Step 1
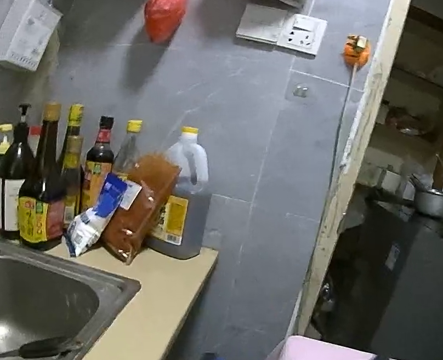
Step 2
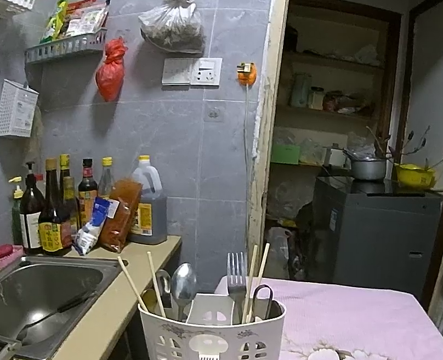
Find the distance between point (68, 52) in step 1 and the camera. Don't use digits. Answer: seven hundred fifty-eight millimetres
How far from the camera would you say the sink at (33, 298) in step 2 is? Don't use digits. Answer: eight hundred four millimetres
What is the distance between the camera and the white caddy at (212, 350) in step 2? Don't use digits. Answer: three hundred seventy millimetres
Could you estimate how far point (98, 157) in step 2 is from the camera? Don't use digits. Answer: one thousand fifty-four millimetres
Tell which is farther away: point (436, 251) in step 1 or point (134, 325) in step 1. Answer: point (436, 251) in step 1
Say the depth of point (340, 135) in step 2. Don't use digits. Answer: two thousand two hundred seventy-one millimetres
